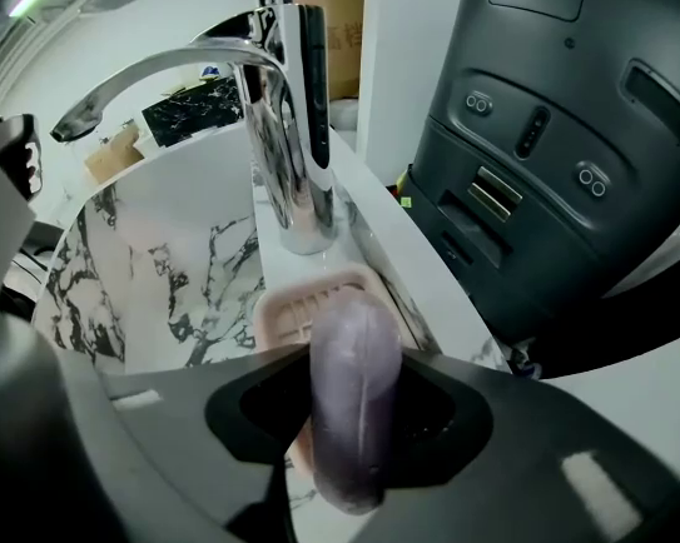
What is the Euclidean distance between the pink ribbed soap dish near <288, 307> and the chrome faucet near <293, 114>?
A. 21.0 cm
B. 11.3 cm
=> B.
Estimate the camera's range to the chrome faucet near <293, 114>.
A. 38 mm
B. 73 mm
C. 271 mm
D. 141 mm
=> B.
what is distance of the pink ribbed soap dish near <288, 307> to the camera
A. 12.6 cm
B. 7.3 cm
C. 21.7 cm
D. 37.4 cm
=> A.
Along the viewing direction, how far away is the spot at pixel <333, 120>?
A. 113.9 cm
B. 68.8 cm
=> B.
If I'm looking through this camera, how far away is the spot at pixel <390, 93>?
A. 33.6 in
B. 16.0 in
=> B.
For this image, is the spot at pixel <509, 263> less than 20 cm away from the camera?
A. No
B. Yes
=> A.
